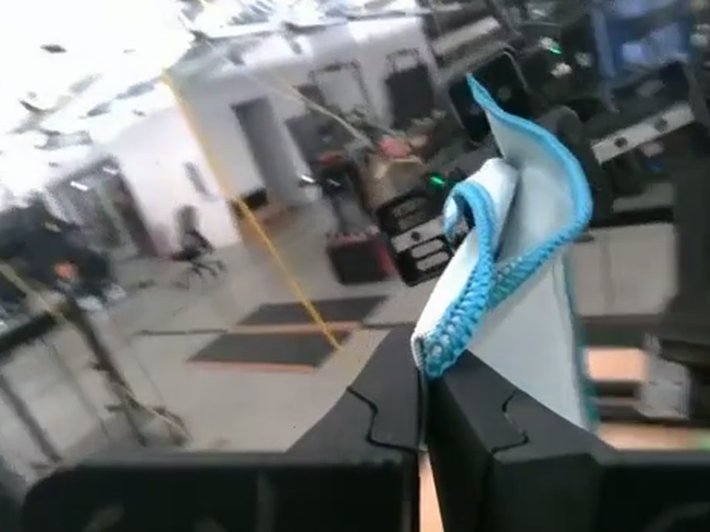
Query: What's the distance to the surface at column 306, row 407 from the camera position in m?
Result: approximately 2.69 meters
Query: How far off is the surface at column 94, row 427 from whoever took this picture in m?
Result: approximately 3.16 meters
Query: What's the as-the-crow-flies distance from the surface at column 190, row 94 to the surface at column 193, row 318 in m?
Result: approximately 2.15 meters
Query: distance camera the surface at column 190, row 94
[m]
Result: approximately 4.77 meters
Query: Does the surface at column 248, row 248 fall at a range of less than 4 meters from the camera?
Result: nope
